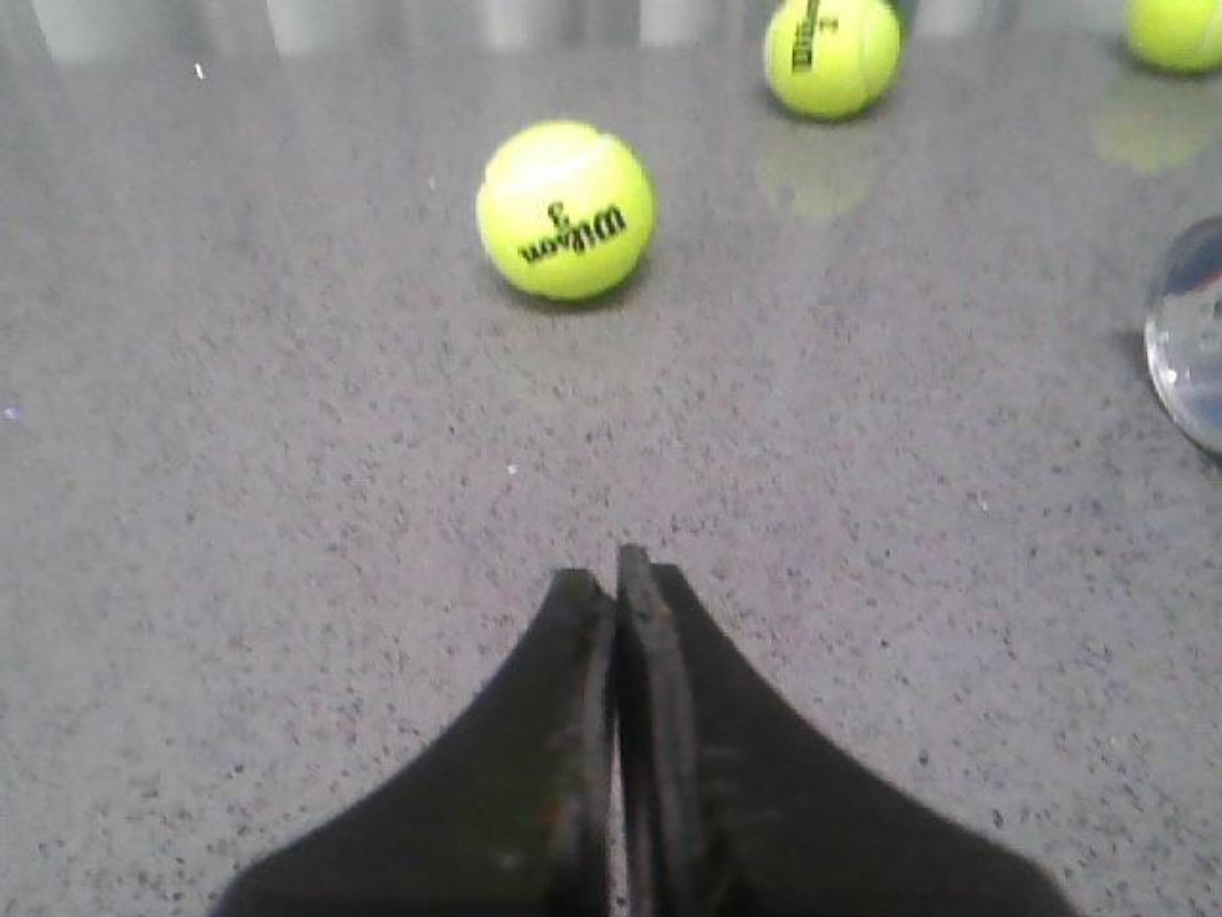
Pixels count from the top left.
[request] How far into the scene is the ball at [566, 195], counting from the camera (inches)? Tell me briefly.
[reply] The z-distance from the camera to the ball at [566, 195] is 13.2 inches.
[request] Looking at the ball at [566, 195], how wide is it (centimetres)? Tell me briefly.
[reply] The ball at [566, 195] is approximately 6.5 centimetres in width.
